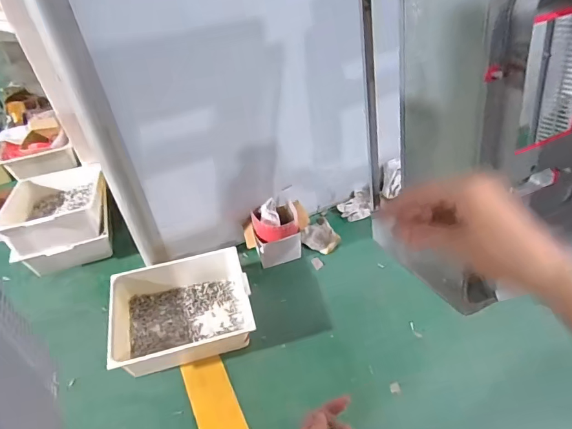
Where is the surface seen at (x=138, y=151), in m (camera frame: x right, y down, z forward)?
(-0.346, -0.148, 0.952)

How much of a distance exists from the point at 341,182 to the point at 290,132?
31.4 centimetres

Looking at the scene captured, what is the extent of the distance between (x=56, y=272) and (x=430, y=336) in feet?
3.67

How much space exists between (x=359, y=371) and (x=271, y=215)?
0.49 metres

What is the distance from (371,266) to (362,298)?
0.411ft

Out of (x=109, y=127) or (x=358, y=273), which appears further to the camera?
(x=358, y=273)

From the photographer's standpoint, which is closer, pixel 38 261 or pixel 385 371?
pixel 385 371

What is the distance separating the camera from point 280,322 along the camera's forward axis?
1131 mm

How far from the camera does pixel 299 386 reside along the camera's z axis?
1.04 meters

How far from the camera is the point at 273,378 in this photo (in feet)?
3.41

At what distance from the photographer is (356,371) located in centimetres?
103.2

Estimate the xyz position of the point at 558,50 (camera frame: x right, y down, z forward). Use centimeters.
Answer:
(45.3, -27.4, 67.4)

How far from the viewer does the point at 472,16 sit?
377mm

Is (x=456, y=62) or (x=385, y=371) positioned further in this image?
(x=385, y=371)

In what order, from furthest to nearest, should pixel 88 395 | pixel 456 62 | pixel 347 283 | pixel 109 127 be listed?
pixel 347 283 > pixel 88 395 > pixel 109 127 > pixel 456 62

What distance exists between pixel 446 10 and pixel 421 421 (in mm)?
855

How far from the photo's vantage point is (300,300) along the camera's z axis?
1178mm

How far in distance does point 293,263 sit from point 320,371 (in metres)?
0.34

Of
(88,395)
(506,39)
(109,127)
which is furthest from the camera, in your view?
(88,395)

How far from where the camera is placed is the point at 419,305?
3.709 ft

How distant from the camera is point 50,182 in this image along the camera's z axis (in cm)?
141.1

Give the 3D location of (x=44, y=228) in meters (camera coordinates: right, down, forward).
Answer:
(-0.704, 0.041, 1.180)

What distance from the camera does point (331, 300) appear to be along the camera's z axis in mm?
1160
